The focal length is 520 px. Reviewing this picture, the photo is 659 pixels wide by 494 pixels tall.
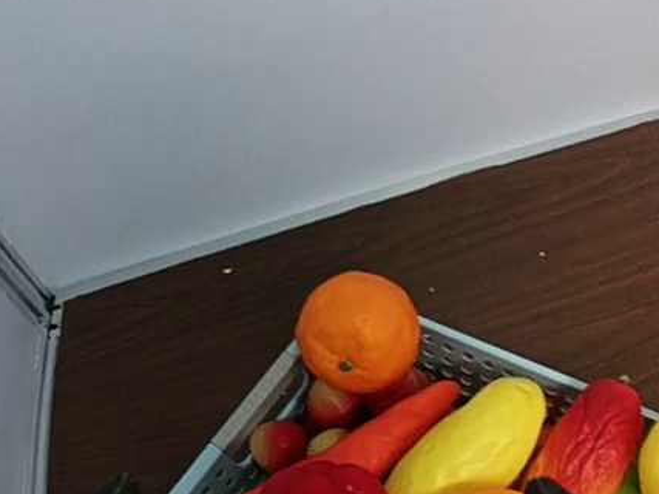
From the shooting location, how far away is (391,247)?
0.503m

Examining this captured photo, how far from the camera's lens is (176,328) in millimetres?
489

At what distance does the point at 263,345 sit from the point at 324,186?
0.192 m

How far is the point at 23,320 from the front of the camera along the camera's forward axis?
1.768 feet

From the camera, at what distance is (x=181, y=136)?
48.3cm

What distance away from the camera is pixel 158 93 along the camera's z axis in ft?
1.473

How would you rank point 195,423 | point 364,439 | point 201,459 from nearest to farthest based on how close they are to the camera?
point 364,439, point 201,459, point 195,423

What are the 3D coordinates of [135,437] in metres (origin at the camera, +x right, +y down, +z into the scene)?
(-0.169, 0.166, 0.411)

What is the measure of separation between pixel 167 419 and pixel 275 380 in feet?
0.496

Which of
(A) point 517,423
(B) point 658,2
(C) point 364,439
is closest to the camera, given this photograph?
(A) point 517,423

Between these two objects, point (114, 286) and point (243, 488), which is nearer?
point (243, 488)

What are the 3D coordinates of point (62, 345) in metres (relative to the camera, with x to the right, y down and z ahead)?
(-0.287, 0.106, 0.503)

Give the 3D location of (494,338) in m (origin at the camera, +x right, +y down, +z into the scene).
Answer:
(0.136, 0.076, 0.411)

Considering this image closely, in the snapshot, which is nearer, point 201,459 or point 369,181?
point 201,459

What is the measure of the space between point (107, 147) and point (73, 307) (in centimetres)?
19.3

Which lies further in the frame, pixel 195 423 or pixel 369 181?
pixel 369 181

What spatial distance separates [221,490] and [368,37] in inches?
15.69

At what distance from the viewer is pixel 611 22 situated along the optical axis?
0.489 metres

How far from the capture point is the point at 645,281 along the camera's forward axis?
41.0cm

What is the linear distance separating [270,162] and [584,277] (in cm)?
32.6

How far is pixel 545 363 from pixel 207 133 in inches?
14.56

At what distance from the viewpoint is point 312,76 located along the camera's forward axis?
18.66 inches

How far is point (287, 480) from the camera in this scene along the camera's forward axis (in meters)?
0.225
